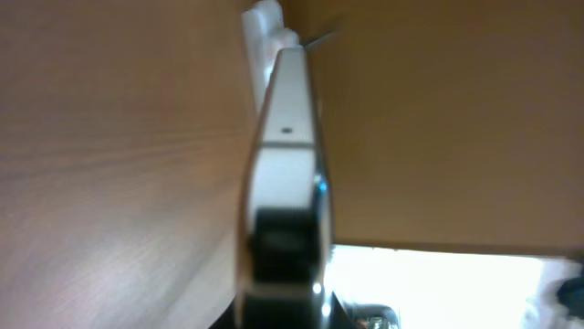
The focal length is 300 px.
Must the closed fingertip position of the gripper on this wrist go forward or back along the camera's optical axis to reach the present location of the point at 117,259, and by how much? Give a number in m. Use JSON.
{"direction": "forward", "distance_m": 0.133}

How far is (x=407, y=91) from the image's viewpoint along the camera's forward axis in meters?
0.81

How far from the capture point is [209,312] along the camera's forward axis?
0.33m

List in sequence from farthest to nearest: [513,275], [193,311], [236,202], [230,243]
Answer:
[513,275]
[236,202]
[230,243]
[193,311]

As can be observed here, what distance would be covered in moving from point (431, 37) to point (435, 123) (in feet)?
0.74

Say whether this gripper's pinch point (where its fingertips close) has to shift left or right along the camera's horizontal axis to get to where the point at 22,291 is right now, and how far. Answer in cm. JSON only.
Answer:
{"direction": "left", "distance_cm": 15.4}

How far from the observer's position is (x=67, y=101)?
0.672 feet

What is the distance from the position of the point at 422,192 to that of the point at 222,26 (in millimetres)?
701

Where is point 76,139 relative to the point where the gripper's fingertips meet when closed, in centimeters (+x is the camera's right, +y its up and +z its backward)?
(-15.2, 5.2, -11.2)

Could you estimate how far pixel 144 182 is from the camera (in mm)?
263

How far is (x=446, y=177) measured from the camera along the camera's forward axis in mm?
826

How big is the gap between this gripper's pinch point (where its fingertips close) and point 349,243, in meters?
0.92

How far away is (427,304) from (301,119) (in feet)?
9.22

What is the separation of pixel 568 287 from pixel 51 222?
362mm

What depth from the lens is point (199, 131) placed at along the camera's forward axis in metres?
0.35

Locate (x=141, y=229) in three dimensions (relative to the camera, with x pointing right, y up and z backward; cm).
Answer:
(-13.0, -5.6, -25.4)

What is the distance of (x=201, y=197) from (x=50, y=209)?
0.16 m

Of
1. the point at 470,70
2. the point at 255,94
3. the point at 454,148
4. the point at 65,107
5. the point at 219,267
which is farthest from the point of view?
the point at 454,148

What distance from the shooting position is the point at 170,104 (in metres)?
0.31

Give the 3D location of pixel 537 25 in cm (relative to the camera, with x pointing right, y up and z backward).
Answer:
(57.9, 33.0, -69.3)

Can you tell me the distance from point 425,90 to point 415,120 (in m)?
0.08

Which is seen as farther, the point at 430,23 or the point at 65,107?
the point at 430,23

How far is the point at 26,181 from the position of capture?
0.18m

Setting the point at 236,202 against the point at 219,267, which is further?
the point at 236,202

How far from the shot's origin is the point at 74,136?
0.677ft

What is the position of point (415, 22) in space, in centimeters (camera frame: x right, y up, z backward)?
(32.5, 37.8, -77.9)

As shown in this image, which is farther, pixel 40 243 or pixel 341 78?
pixel 341 78
